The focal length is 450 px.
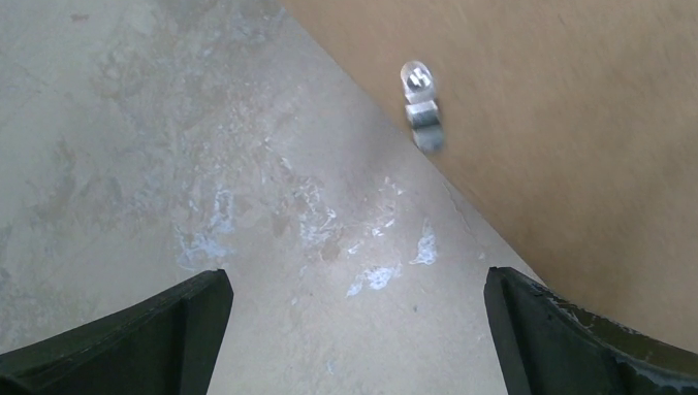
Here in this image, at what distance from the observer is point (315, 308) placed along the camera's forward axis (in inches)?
11.76

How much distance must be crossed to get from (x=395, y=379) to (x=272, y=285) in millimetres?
105

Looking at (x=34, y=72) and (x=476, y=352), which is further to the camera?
(x=34, y=72)

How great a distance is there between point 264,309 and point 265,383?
56mm

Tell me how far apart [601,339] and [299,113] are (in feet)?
0.74

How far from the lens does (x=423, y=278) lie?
0.28 metres

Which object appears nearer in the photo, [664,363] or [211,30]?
[664,363]

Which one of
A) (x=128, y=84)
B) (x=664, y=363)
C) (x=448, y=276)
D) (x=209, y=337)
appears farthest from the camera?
(x=128, y=84)

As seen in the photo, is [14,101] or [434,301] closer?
[434,301]

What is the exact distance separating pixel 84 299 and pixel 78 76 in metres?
0.16

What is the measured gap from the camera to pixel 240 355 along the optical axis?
31.9cm

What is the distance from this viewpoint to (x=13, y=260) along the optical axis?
345mm

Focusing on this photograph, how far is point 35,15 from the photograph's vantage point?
30.3 cm

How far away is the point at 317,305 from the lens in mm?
298

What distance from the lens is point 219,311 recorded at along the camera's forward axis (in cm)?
14.1

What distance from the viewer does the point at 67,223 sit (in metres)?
0.33

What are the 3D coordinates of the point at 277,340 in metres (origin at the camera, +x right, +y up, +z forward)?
(-0.049, -0.099, 0.310)

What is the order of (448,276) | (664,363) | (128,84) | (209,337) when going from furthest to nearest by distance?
1. (128,84)
2. (448,276)
3. (209,337)
4. (664,363)

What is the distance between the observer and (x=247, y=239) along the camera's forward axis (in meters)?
0.30

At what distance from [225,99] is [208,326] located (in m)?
0.19

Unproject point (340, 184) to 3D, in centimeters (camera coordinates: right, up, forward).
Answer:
(-0.5, 0.8, 27.9)

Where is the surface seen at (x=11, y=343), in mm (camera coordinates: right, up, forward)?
(-261, -114, 360)

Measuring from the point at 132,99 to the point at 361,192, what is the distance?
6.39 inches
